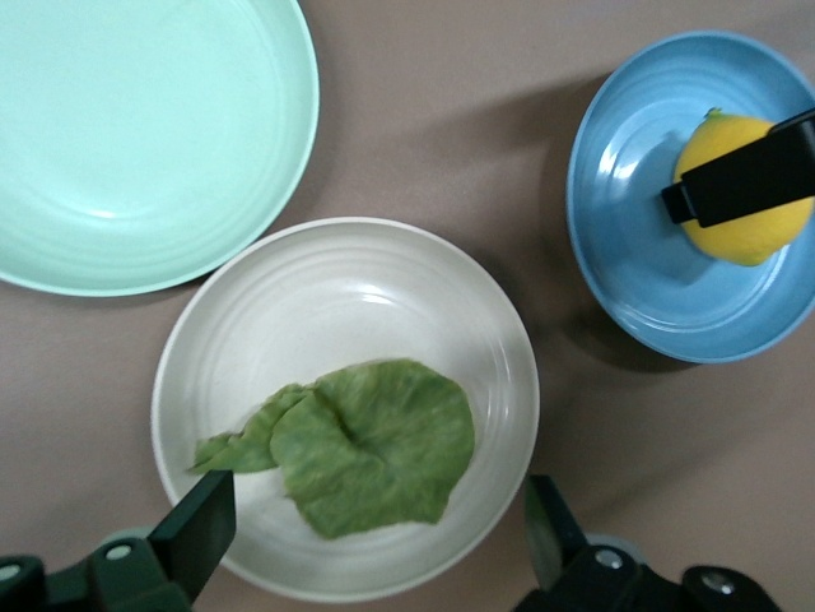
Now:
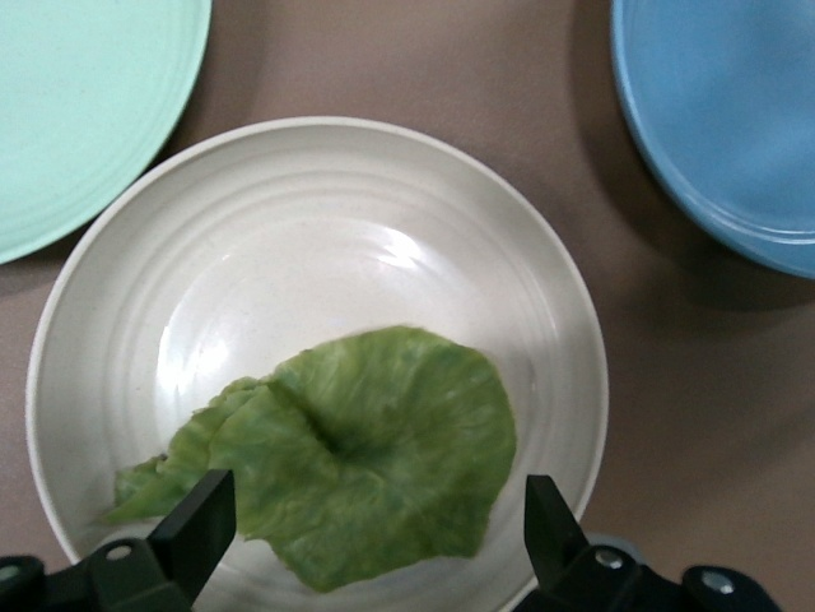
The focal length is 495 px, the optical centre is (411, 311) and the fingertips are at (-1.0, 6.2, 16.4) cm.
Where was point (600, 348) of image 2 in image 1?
[535, 388]
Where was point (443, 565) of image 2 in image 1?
[414, 528]
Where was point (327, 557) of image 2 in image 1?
[337, 514]
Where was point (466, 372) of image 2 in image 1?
[446, 396]
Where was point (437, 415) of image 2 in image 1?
[424, 422]
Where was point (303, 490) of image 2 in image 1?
[331, 465]
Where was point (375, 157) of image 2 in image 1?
[403, 244]
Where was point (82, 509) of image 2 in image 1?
[176, 464]
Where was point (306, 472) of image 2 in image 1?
[335, 453]
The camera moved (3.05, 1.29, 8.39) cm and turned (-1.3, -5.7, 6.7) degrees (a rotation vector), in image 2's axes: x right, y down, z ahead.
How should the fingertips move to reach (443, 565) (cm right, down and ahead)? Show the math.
Same point in image 1: (414, 528)
Lens distortion: small
Without the rotation = (414, 528) rotated by (1.3, 5.7, -6.7) degrees = (488, 512)
Shift in y = 512 - 565 = -53 px
Pixels from centre = 512 - 311 = 201 px
Depth = (focal length · move down - pixels from centre · move ahead) / shift = (495 · 1.29 - 201 · 8.39) / (-53) = (638.55 - 1686.39) / (-53) = -1047.84 / (-53) = 19.8 cm
Right of the camera = (x - centre x) · depth / focal length = (443 - 411) · 19.8 / 495 = 1.3 cm
Down from the camera = (y - centre y) · depth / focal length = (565 - 311) · 19.8 / 495 = 10.2 cm
From the fingertips = (right, down, depth) - fingertips = (1.3, 10.2, 19.8) - (-1.0, 6.2, 16.4) = (2.3, 4.0, 3.4) cm
If I closed now, would that point be between the fingertips? no
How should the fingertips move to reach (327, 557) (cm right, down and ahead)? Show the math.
Same point in image 1: (337, 514)
Lens distortion: small
Without the rotation = (337, 514) rotated by (1.3, 5.7, -6.7) degrees = (410, 504)
Shift in x = 410 - 327 = 83 px
Pixels from centre = 410 - 411 = -1 px
Depth = (focal length · move right - pixels from centre · move ahead) / shift = (495 · 3.05 - (-1) · 8.39) / 83 = (1509.75 - (-8.39)) / 83 = 1518.14 / 83 = 18.3 cm
Right of the camera = (x - centre x) · depth / focal length = (327 - 411) · 18.3 / 495 = -3.1 cm
Down from the camera = (y - centre y) · depth / focal length = (557 - 311) · 18.3 / 495 = 9.1 cm
From the fingertips = (right, down, depth) - fingertips = (-3.1, 9.1, 18.3) - (-1.0, 6.2, 16.4) = (-2.1, 2.9, 1.9) cm
If I closed now, would that point be between the fingertips? no
